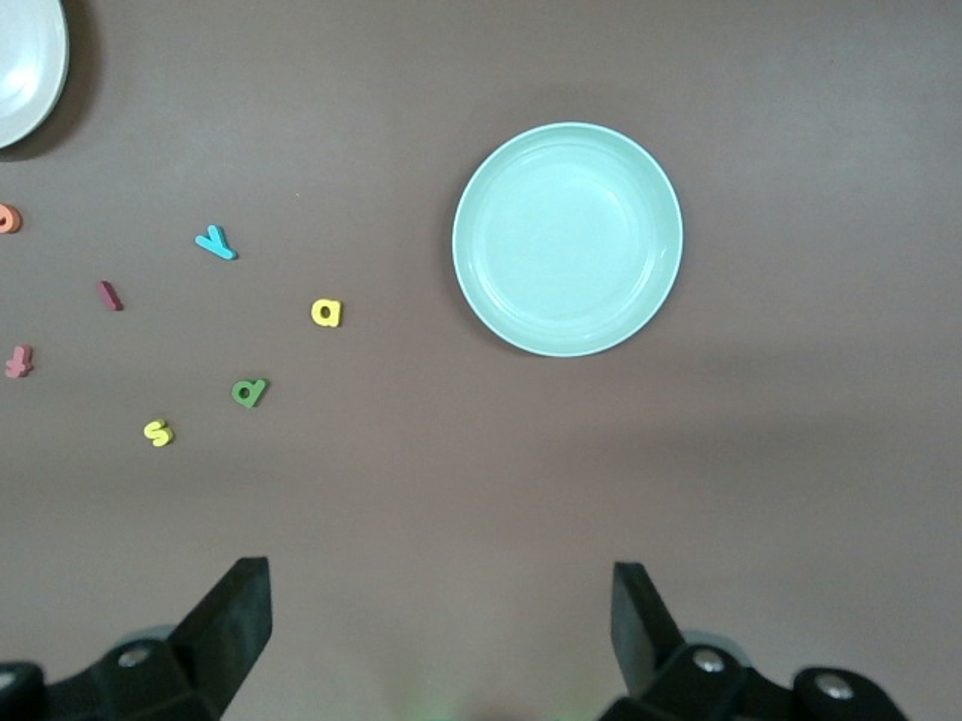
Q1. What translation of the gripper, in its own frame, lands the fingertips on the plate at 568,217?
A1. right: 8.9 centimeters, up: 14.7 centimeters, forward: 37.1 centimeters

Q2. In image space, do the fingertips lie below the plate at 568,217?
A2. yep

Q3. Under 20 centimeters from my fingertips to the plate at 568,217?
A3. nope

